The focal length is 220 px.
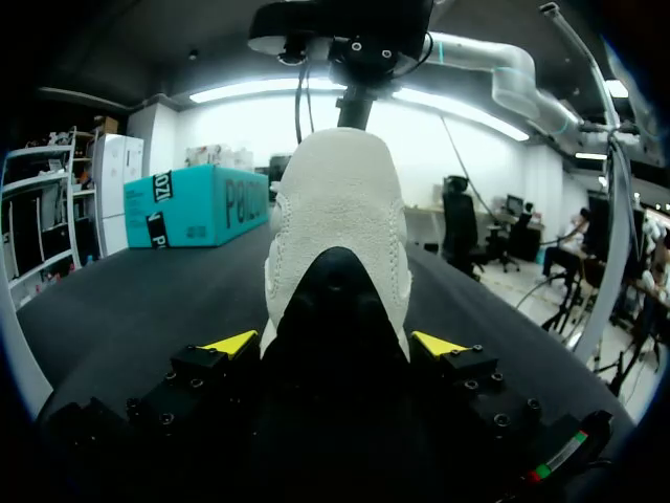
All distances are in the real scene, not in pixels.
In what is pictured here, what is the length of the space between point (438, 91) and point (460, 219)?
7.235 feet

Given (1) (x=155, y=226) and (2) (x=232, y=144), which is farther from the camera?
(2) (x=232, y=144)

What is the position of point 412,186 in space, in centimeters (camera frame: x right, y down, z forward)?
(118.3, -109.1, 312.7)

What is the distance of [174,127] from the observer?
8.339 ft

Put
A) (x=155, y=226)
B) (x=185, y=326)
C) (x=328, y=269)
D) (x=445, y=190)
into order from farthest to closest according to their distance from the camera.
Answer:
(x=445, y=190) → (x=155, y=226) → (x=185, y=326) → (x=328, y=269)

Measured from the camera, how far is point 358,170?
7.8cm

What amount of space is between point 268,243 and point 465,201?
187.0cm

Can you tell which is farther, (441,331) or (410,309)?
(410,309)

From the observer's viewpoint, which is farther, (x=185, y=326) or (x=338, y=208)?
(x=185, y=326)

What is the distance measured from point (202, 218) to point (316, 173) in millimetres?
371

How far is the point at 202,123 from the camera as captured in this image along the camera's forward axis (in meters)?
2.66

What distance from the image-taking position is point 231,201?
429 millimetres

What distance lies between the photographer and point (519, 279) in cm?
225.9

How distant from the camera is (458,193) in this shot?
171.8cm

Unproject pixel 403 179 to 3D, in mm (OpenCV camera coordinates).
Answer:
(1025, -1171, 3096)

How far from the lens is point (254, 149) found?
2.86 meters

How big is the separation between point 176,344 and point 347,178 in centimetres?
15.3

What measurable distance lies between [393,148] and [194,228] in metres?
3.25

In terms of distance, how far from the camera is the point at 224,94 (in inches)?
91.01

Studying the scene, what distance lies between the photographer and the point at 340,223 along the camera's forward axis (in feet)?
0.25

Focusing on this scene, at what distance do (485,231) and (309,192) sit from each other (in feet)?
13.24

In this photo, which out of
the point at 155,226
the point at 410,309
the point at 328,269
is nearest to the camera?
the point at 328,269

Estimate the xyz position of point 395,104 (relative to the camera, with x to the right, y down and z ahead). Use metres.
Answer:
(0.932, -2.398, 2.780)
